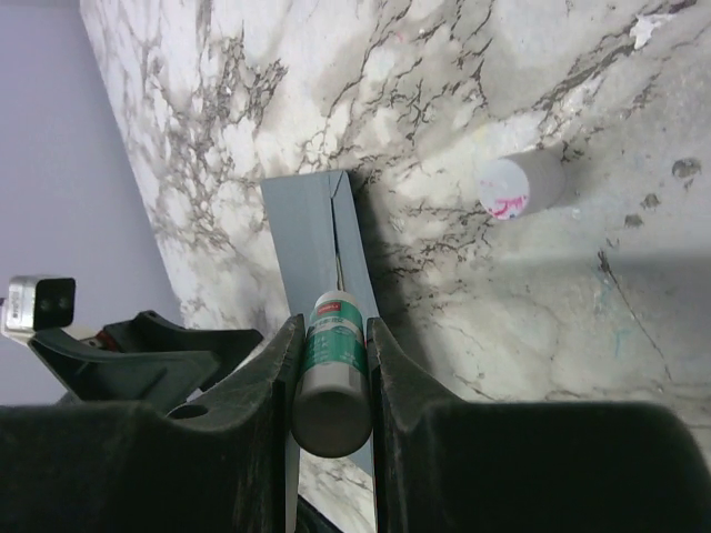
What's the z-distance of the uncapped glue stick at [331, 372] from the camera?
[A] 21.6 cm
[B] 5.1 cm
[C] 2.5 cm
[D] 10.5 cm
[D]
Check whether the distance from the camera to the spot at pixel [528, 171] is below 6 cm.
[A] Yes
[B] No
[B]
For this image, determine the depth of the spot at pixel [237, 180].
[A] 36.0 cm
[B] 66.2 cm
[A]
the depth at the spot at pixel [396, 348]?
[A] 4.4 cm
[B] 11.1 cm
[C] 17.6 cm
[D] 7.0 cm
[B]
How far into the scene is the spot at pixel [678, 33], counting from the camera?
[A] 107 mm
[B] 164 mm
[A]
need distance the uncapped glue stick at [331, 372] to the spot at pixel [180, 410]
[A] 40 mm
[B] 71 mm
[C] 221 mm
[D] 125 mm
[A]
